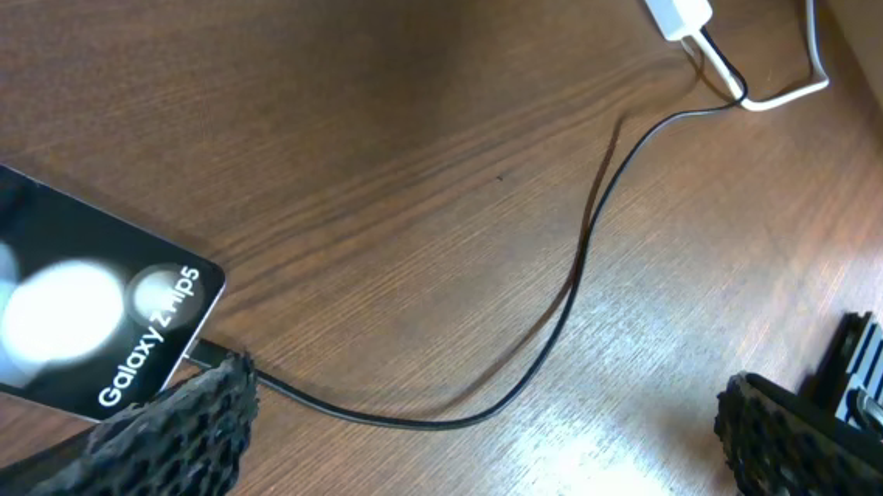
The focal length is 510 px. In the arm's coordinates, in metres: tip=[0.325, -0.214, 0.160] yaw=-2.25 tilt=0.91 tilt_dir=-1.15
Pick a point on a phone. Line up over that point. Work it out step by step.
Phone: pixel (109, 293)
Spot straight below the gripper: (311, 387)
Offset right in the picture ~ -0.084 m
Offset up in the picture ~ 0.034 m
Picture right, in the arm's axes = (cos(yaw), sin(yaw)) = (cos(-2.25), sin(-2.25)) = (-0.628, -0.778)
Picture up, in the arm's axes = (-sin(yaw), cos(yaw)) = (0.778, -0.628)
Move = offset right * picture right + offset up * picture up = -0.084 * (-0.628, -0.778) + 0.034 * (0.778, -0.628) = (0.079, 0.044) m
Target = tip + move = (0.325, -0.214) + (0.079, 0.044) = (0.404, -0.170) m
Distance to move = sqrt(0.079**2 + 0.044**2) = 0.090 m
Lined up before moving (within 0.02 m)? 0.090 >= 0.02, so no
